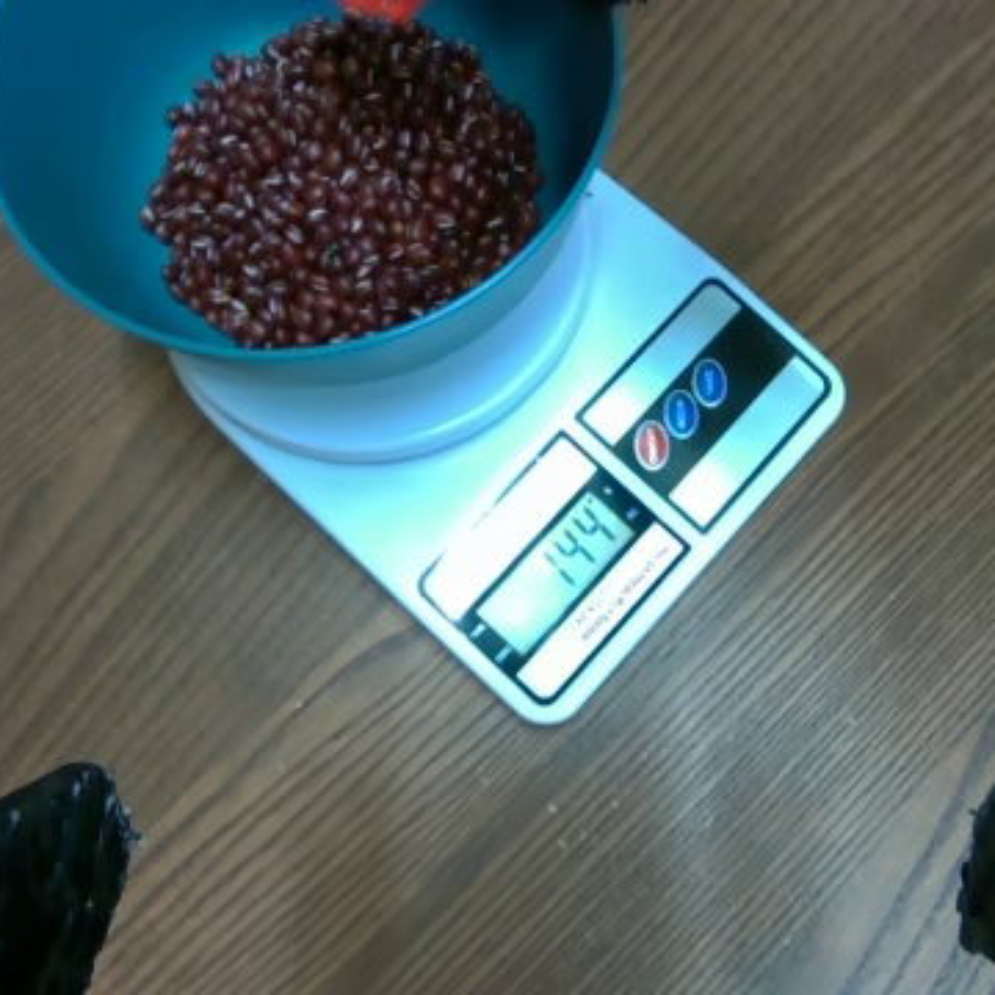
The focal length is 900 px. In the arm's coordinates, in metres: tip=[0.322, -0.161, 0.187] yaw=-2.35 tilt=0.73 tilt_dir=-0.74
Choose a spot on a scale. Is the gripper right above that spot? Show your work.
Scale: pixel (537, 479)
Going straight down, the gripper lands at: (578, 773)
Error right in the picture ≈ -0.014 m
Error up in the picture ≈ 0.089 m
Picture right, in the arm's axes = (cos(yaw), sin(yaw)) = (cos(-2.35), sin(-2.35)) = (-0.703, -0.711)
Picture up, in the arm's axes = (-sin(yaw), cos(yaw)) = (0.711, -0.703)
Move = error right * picture right + error up * picture up = -0.014 * (-0.703, -0.711) + 0.089 * (0.711, -0.703) = (0.073, -0.053) m
Target = tip + move = (0.322, -0.161) + (0.073, -0.053) = (0.395, -0.214) m
Distance to move = sqrt(0.073^2 + (-0.053)^2) = 0.090 m
Lined up (within 0.02 m)? 0.090 >= 0.02, so no
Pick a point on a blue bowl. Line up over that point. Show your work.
Blue bowl: pixel (89, 64)
Going straight down, the gripper lands at: (578, 773)
Error right in the picture ≈ -0.142 m
Error up in the picture ≈ 0.195 m
Picture right, in the arm's axes = (cos(yaw), sin(yaw)) = (cos(-2.35), sin(-2.35)) = (-0.703, -0.711)
Picture up, in the arm's axes = (-sin(yaw), cos(yaw)) = (0.711, -0.703)
Move = error right * picture right + error up * picture up = -0.142 * (-0.703, -0.711) + 0.195 * (0.711, -0.703) = (0.238, -0.036) m
Target = tip + move = (0.322, -0.161) + (0.238, -0.036) = (0.560, -0.197) m
Distance to move = sqrt(0.238^2 + (-0.036)^2) = 0.241 m
Lined up already (within 0.02 m)? 0.241 >= 0.02, so no
